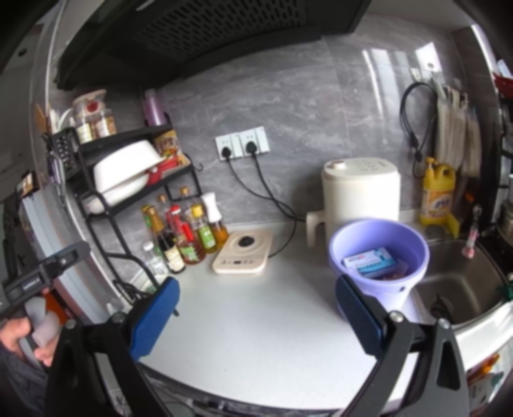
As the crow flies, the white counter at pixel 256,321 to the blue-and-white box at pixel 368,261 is 278 mm.
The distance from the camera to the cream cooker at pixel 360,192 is 378 mm.
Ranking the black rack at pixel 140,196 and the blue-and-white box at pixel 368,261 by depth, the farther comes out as the black rack.
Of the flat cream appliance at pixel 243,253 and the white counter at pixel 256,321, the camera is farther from the flat cream appliance.
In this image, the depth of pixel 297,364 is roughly 292 mm.
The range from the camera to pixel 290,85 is 492 mm.
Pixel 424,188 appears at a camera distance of 474 mm.
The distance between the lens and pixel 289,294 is 462 mm.
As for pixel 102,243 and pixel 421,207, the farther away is pixel 421,207.
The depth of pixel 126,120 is 538 mm.
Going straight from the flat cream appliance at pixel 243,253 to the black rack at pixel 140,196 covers 357 mm.
